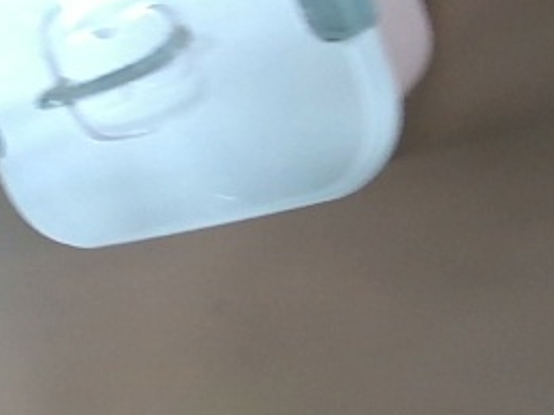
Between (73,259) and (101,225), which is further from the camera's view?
(73,259)

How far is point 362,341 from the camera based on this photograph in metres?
0.715

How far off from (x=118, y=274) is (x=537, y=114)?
45.5 cm

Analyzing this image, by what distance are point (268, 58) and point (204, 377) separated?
464mm

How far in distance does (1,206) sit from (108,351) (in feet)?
0.654

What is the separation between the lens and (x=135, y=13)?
0.491 m

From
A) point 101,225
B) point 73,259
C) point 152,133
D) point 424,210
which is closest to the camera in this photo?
point 152,133

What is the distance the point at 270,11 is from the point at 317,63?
3.8cm

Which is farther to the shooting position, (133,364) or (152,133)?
(133,364)

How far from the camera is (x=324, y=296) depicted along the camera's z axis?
716 mm

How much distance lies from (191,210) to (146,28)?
12.2 centimetres

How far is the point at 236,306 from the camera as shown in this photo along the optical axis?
775 millimetres

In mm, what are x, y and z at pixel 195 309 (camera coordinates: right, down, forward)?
(-80, 98, 802)

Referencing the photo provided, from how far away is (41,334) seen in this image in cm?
95.5

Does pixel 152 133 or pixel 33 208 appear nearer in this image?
pixel 152 133

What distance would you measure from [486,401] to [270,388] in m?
0.210

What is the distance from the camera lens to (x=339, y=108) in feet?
1.478

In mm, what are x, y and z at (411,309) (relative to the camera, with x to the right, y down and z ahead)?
(106, 81, 676)

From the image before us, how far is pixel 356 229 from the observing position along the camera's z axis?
671 millimetres

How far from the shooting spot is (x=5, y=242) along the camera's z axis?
916mm

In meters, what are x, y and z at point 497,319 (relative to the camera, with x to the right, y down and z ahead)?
(0.165, 0.084, 0.642)

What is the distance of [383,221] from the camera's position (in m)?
0.654

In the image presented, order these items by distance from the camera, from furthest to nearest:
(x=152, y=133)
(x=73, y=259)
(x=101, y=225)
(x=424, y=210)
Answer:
(x=73, y=259) → (x=424, y=210) → (x=101, y=225) → (x=152, y=133)
